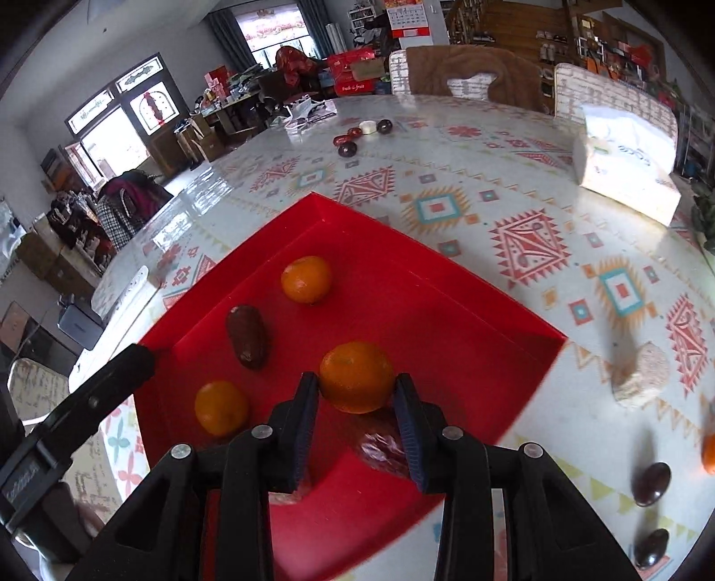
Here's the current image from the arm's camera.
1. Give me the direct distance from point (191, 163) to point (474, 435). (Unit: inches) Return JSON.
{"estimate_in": 199.9}
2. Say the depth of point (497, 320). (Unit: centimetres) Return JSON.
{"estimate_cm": 14.9}
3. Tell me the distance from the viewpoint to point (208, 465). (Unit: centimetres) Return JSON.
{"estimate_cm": 6.2}
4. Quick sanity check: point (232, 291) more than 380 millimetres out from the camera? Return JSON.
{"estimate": false}
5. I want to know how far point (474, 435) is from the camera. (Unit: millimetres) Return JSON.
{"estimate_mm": 127}
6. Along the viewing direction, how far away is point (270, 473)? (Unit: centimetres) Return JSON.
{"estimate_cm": 6.4}
